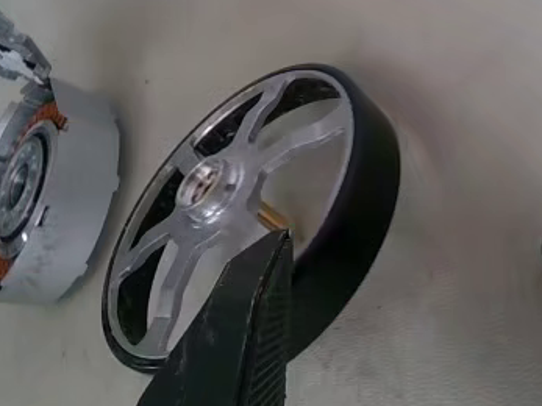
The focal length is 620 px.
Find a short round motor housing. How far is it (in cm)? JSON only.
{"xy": [47, 177], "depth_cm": 21.3}
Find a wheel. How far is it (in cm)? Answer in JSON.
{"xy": [297, 153], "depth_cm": 14.1}
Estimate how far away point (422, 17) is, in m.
0.149
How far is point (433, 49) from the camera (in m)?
0.144
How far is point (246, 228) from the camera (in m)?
0.138
